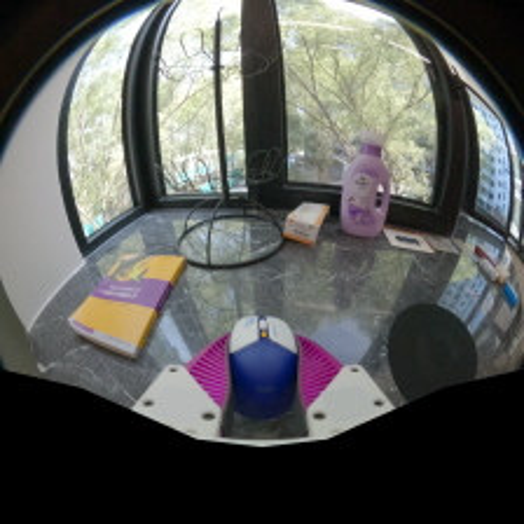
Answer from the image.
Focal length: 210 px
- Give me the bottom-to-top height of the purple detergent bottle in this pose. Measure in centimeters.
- 25.6 cm
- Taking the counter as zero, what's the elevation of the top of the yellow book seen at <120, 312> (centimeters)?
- 2.2 cm
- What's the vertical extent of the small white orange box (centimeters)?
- 5.6 cm
